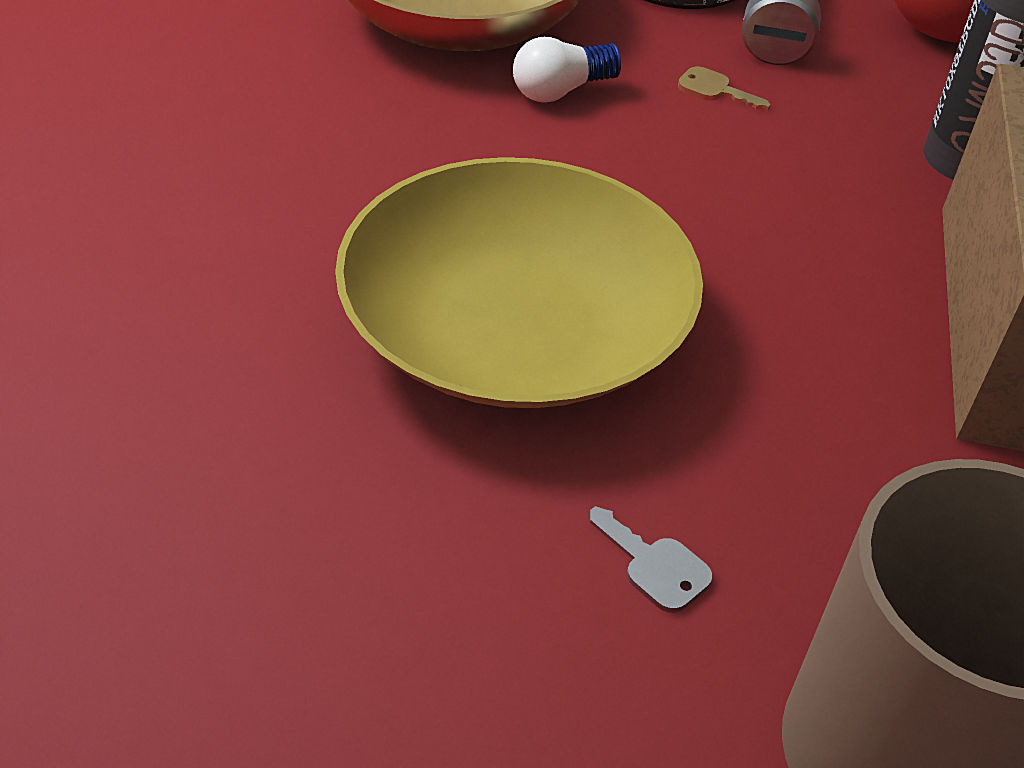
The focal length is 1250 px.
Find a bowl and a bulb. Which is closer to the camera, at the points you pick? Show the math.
Bowl: at (519, 281), depth ≈ 51.0 cm
Bulb: at (561, 67), depth ≈ 58.5 cm
Compare the depths: 51.0 < 58.5
Closer to the camera: bowl
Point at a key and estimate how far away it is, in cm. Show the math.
Position in the image: (715, 87)
Edges: (681, 76), (769, 105)
Size in the image = √((769 − 681)² + (105 − 76)²) = 93 px
Actual size ≈ 4.6 cm
Distance = focal length × actual size / size in the image = 1250 × 4.6 / 93 = 61.8 cm
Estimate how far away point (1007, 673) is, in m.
0.375
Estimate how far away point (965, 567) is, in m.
0.363
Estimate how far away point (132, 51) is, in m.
0.618
